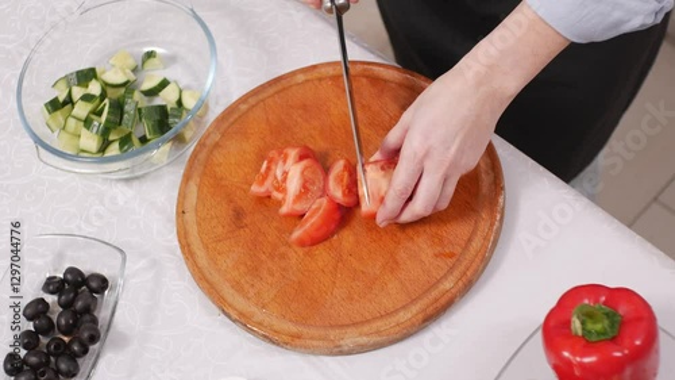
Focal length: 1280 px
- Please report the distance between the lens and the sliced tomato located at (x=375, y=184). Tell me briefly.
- The camera is 1.21 m from the sliced tomato located at (x=375, y=184).
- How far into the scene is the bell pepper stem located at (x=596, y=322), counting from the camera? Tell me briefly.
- Somewhere near 1.01 m.
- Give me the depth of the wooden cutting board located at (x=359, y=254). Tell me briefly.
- Roughly 1.19 m from the viewpoint.
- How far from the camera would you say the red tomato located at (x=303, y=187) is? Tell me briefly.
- Around 1.22 m.
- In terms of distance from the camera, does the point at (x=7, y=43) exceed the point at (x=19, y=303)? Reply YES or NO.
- YES
